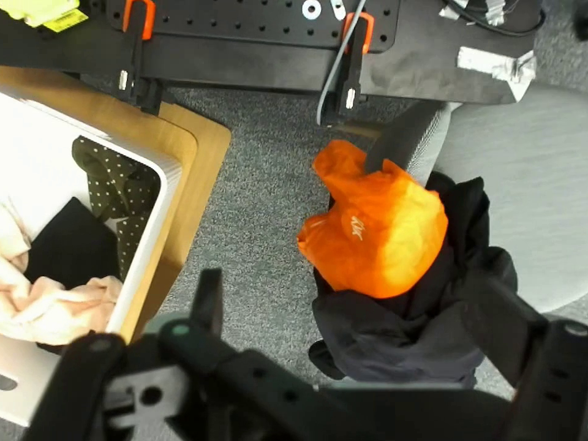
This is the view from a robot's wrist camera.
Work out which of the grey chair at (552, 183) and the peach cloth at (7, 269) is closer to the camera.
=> peach cloth
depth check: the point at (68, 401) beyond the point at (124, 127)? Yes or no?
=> no
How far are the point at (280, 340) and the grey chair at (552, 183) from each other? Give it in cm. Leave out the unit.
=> 87.5
